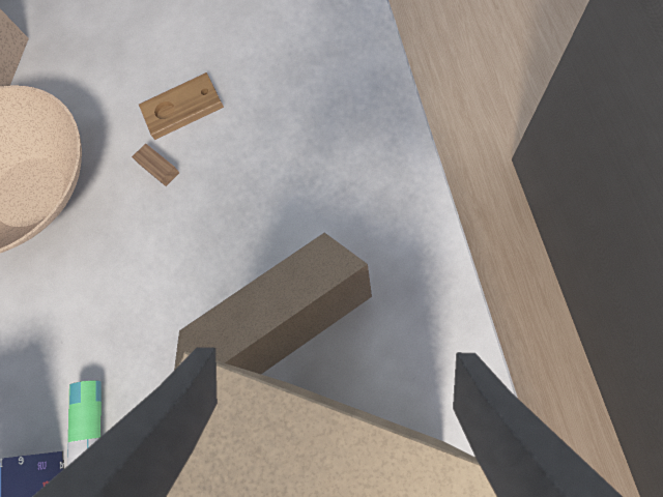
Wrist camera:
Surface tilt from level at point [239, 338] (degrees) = 53
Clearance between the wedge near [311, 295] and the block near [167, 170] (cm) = 11.7
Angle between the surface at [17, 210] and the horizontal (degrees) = 0
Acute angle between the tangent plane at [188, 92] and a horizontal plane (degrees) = 0
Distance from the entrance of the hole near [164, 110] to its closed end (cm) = 0.6
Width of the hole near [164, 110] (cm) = 1.9
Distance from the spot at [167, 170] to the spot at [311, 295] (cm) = 19.7
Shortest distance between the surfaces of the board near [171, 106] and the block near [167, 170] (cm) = 1.0
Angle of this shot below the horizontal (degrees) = 70
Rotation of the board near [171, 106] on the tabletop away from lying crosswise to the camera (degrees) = 26
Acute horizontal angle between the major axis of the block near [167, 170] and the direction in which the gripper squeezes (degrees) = 39
